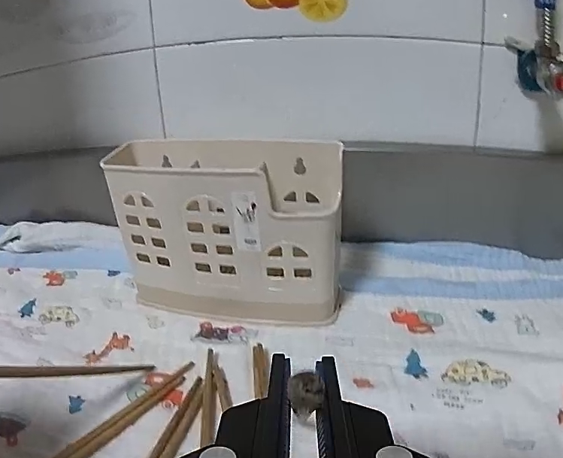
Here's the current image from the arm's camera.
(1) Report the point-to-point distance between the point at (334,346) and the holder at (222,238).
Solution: 12.6cm
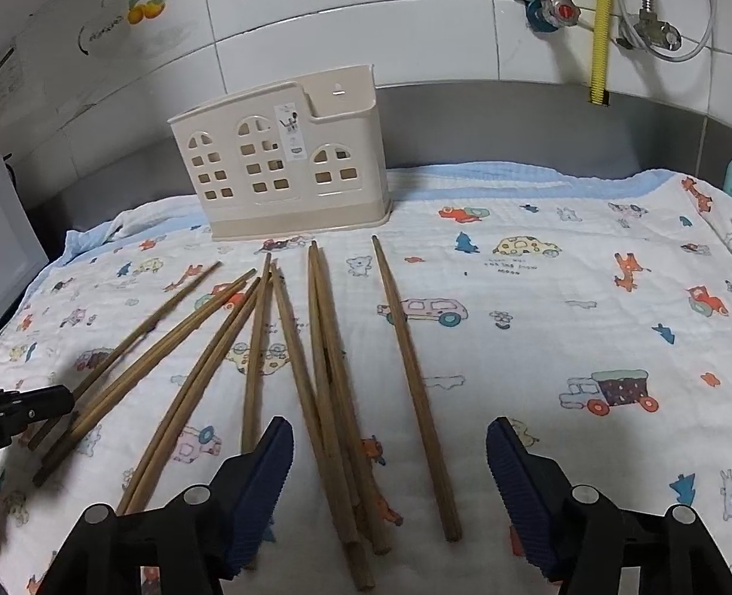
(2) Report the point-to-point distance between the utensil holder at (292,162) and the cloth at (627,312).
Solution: 28.6cm
